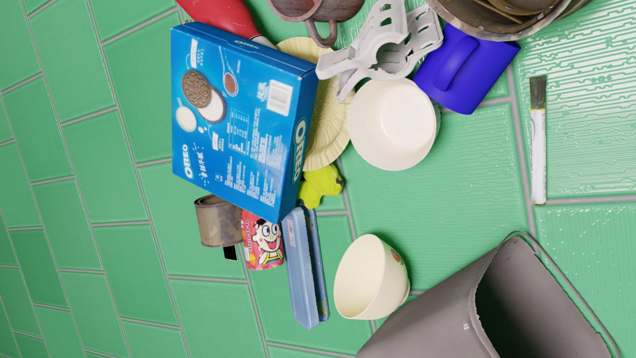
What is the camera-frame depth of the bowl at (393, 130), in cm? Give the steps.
Opposite edges: (347, 124), (439, 124)
Real span across the view ≈ 11.5 cm
Apparent span = 439 - 347 = 92 px
Focal length ≈ 460 px
Depth = focal length × real span / apparent span = 460 × 11.5 / 92 = 57.5 cm
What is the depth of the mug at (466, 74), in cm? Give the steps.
Opposite edges: (512, 41), (466, 114)
Real span across the view ≈ 9.3 cm
Apparent span = √((512 - 466)² + (114 - 41)²) = 86 px
Depth = focal length × real span / apparent span = 460 × 9.3 / 86 = 49.7 cm
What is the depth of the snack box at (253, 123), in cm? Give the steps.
Opposite edges: (172, 28), (278, 222)
Real span across the view ≈ 30.9 cm
Apparent span = √((278 - 172)² + (222 - 28)²) = 221 px
Depth = focal length × real span / apparent span = 460 × 30.9 / 221 = 64.3 cm
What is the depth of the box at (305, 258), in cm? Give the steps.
Opposite edges: (297, 206), (312, 328)
Real span across the view ≈ 20.2 cm
Apparent span = √((312 - 297)² + (328 - 206)²) = 123 px
Depth = focal length × real span / apparent span = 460 × 20.2 / 123 = 75.5 cm
